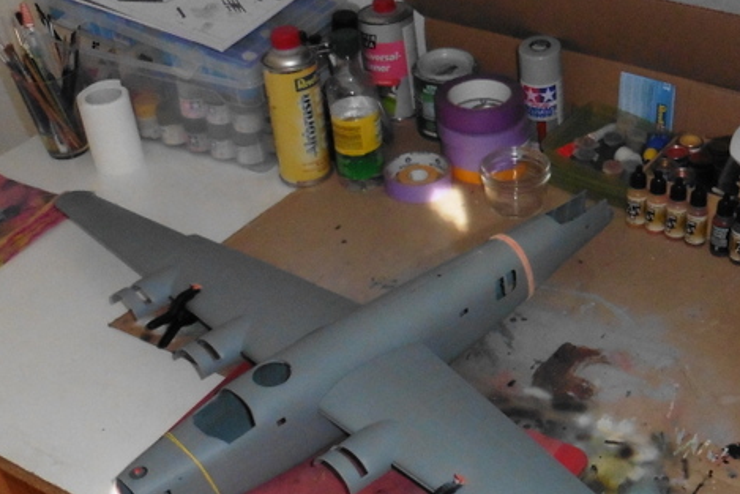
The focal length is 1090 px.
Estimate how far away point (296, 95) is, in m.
1.36
